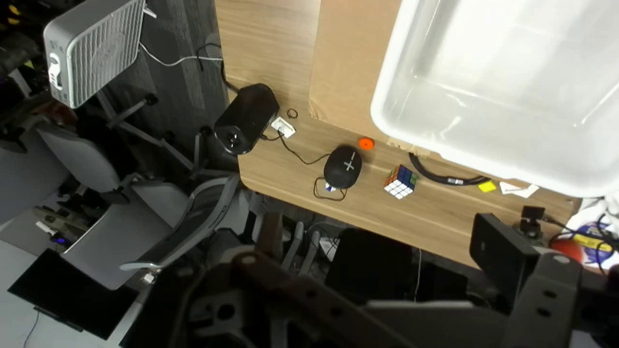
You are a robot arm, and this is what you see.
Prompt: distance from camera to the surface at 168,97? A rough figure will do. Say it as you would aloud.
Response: two hundred thirty-eight centimetres

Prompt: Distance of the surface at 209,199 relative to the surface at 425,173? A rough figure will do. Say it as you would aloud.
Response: one hundred thirty-one centimetres

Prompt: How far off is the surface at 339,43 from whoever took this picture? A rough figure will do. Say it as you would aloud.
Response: forty-seven centimetres

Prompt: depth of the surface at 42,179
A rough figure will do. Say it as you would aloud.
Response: two hundred twenty-eight centimetres

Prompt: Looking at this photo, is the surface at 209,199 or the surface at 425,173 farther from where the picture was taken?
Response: the surface at 209,199

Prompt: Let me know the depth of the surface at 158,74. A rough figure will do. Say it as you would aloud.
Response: two hundred twenty-five centimetres

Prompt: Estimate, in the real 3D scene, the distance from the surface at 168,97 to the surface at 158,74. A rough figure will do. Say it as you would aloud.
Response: eighteen centimetres

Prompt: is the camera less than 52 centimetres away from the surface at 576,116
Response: yep

